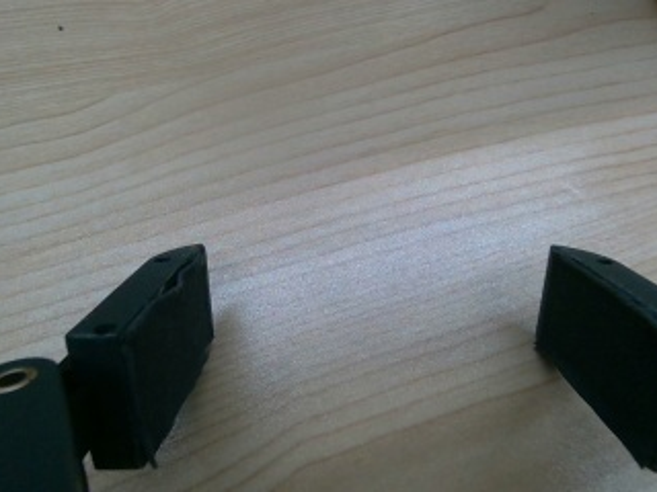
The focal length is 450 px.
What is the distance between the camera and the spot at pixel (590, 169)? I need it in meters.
0.127 m
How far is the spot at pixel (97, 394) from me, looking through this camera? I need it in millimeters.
63 mm
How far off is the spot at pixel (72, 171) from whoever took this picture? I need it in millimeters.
128 mm
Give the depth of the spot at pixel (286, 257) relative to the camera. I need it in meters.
0.114 m
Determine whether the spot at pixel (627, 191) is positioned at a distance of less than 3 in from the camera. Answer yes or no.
no
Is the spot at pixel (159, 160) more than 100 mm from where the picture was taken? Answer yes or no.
yes
